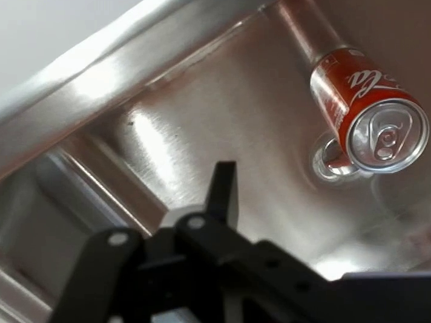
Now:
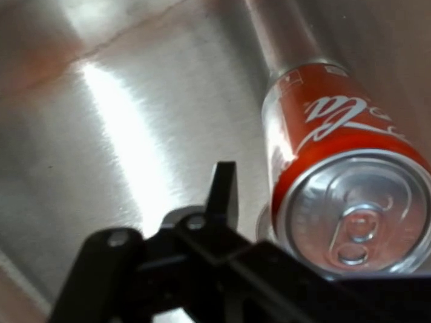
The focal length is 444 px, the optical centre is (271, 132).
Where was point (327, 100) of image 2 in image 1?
[359, 73]
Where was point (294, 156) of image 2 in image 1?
[348, 108]
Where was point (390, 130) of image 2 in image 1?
[397, 87]
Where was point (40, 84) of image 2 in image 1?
[167, 88]
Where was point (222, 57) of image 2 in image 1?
[280, 54]
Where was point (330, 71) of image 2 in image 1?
[353, 53]
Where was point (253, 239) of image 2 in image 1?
[308, 168]
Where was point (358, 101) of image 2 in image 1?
[376, 72]
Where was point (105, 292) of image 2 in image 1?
on the gripper
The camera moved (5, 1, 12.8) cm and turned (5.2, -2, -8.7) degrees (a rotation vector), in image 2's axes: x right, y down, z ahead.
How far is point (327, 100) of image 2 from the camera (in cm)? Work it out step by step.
Match in image 1: (359, 73)
Lens distortion: small
Without the rotation = (359, 73) rotated by (-5.2, 2, 8.7) degrees = (379, 128)
Parallax in x = 379 − 327 = 52 px
Pixels from centre = 379 − 271 = 108 px
Depth = (focal length × move right − pixels from centre × move ahead) / parallax = (444 × 5 − 108 × 12.8) / 52 = (2220 − 1382.4) / 52 = 837.6 / 52 = 16.1 cm
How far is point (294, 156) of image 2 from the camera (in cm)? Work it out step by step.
Match in image 1: (348, 108)
Lens distortion: small
Without the rotation = (348, 108) rotated by (-5.2, 2, 8.7) degrees = (364, 161)
Parallax in x = 364 − 294 = 70 px
Pixels from centre = 364 − 271 = 93 px
Depth = (focal length × move right − pixels from centre × move ahead) / parallax = (444 × 5 − 93 × 12.8) / 70 = (2220 − 1190.4) / 70 = 1029.6 / 70 = 14.7 cm
